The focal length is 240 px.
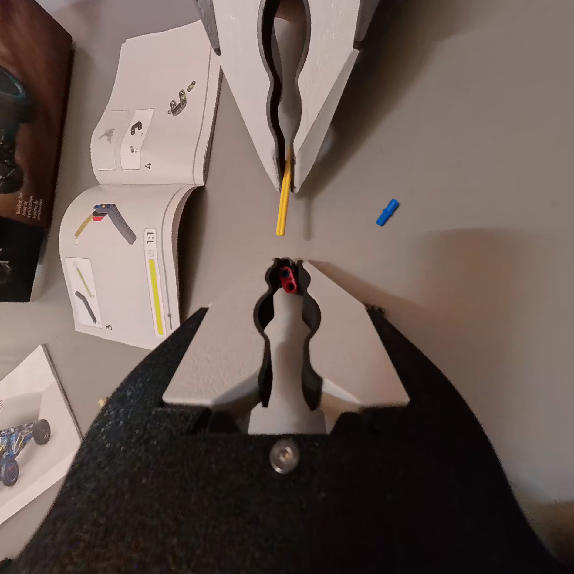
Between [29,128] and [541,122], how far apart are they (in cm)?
36.3

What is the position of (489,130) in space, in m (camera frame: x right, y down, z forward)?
(0.112, -0.086, 0.135)

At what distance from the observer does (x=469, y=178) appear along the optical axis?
13.6 centimetres

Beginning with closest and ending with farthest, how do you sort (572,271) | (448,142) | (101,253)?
(572,271)
(448,142)
(101,253)

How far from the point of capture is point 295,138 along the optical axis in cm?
12.1

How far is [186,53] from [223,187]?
4.85 inches

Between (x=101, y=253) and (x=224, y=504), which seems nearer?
(x=224, y=504)

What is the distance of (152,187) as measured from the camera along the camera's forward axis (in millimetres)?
185

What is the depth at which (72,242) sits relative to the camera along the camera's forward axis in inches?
7.16

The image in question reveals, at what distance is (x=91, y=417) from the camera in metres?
0.19

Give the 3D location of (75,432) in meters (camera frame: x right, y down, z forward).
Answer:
(-0.167, 0.114, 0.192)

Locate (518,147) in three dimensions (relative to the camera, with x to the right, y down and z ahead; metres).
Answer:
(0.123, -0.075, 0.131)

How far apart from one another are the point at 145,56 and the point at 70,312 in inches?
9.02

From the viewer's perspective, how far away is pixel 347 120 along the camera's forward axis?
0.520ft

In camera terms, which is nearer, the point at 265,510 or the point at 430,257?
the point at 265,510

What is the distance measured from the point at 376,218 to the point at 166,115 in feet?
0.61

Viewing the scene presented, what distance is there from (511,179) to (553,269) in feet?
0.17

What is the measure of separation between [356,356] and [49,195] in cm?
29.9

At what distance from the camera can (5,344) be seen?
8.90 inches

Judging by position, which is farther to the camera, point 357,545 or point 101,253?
point 101,253

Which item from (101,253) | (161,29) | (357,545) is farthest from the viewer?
(161,29)

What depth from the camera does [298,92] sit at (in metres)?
0.11

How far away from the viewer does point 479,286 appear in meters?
0.13
